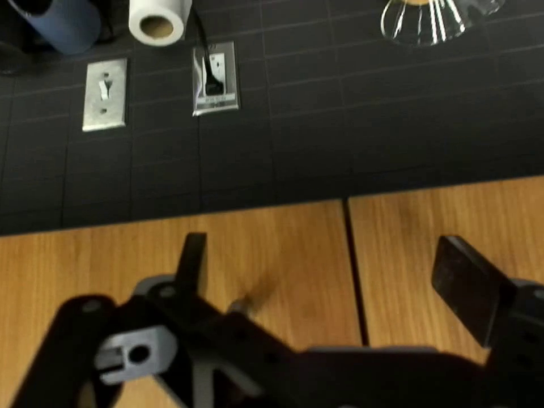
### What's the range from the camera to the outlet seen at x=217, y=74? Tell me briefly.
Maybe 596 mm.

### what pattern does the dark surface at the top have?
grid of thin lines, like tiles

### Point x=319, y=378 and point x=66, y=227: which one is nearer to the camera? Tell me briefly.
Pretty sure it's point x=319, y=378.

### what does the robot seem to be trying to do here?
It looks like it's reaching for a knob, maybe to open a cabinet, though one frame can't confirm it.

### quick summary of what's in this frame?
A black gripper is in front of wood-look panels with a small knob, below a dark tiled surface that has a switch plate, an outlet with a black plug, a white roll and a clear glass item.

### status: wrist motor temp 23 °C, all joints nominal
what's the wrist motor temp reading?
23 °C

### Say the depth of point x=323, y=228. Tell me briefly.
Point x=323, y=228 sits about 209 mm away.

